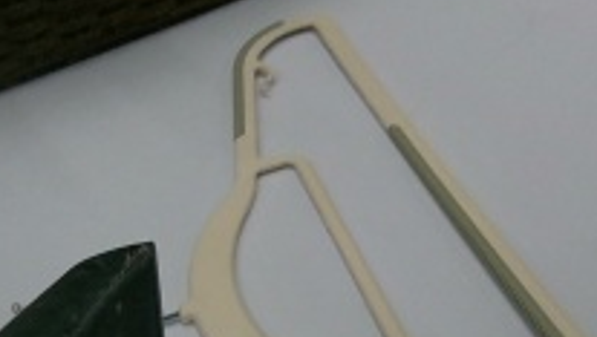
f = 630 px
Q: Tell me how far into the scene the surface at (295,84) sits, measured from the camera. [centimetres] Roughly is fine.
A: 37 cm
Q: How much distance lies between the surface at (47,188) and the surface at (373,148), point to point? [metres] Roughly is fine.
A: 0.16 m
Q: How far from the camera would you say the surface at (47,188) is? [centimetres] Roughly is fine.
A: 32 cm
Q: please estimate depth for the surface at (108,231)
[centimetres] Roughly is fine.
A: 29 cm
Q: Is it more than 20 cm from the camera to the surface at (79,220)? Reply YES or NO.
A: YES
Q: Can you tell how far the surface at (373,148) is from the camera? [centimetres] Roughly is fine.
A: 31 cm
